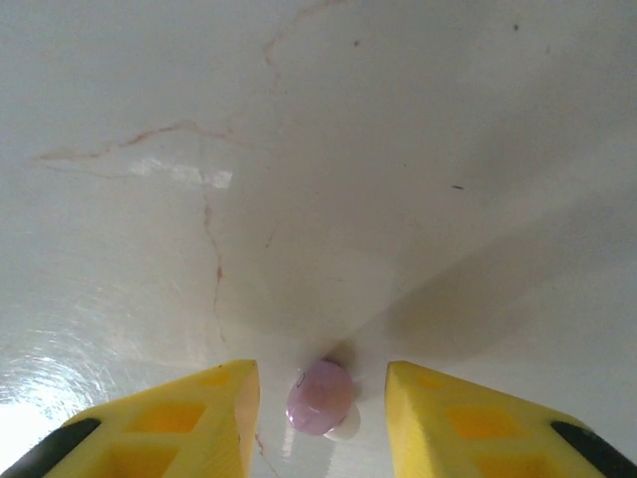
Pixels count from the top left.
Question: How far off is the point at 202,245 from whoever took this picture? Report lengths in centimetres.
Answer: ~9cm.

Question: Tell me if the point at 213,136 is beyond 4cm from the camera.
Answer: Yep.

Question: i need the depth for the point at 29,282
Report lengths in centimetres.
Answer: ~10cm.

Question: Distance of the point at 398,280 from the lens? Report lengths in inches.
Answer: ~3in.

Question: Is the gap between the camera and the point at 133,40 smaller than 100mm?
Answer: Yep.

